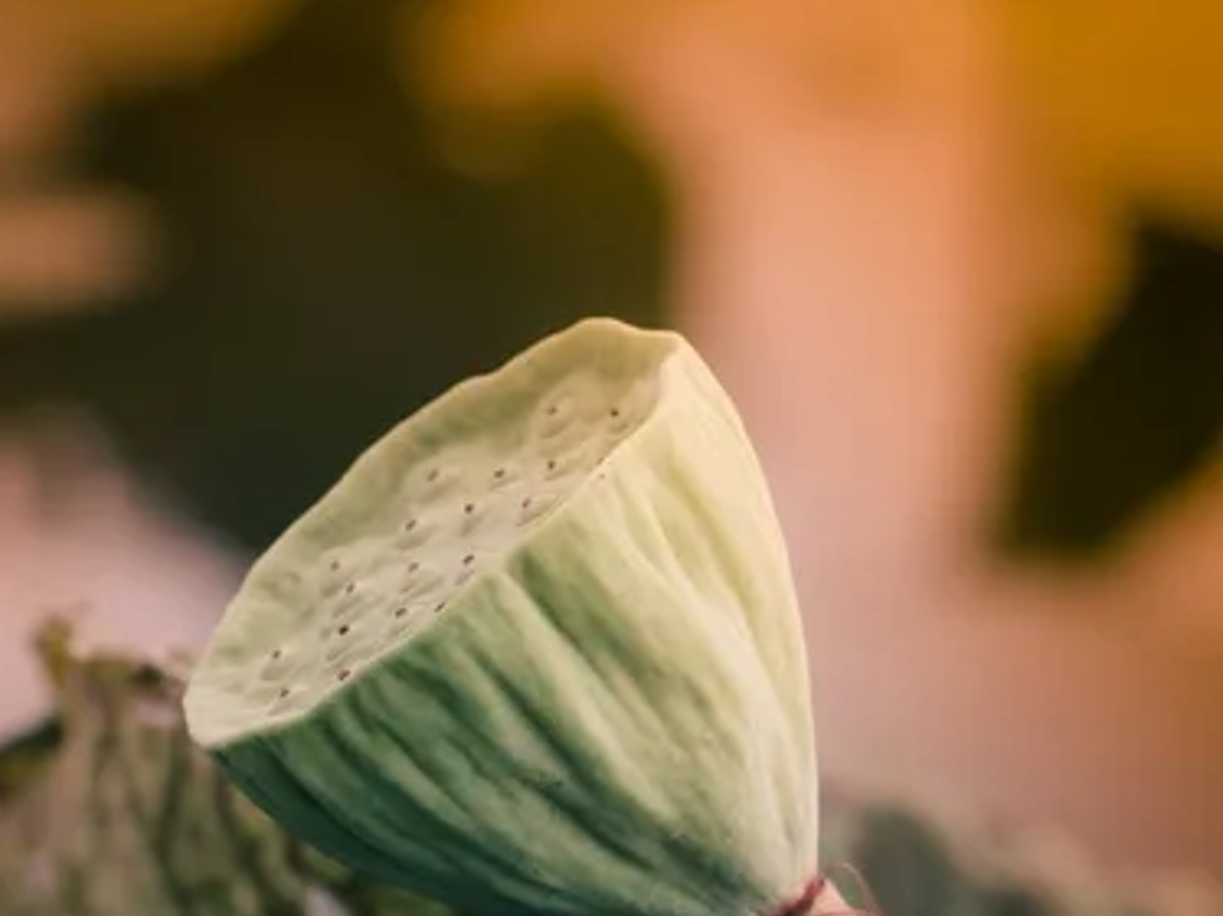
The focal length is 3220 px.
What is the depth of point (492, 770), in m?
0.46
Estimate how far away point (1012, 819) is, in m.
0.58
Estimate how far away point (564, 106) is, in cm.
59.6
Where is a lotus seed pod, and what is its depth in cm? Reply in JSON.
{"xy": [537, 652], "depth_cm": 45.4}
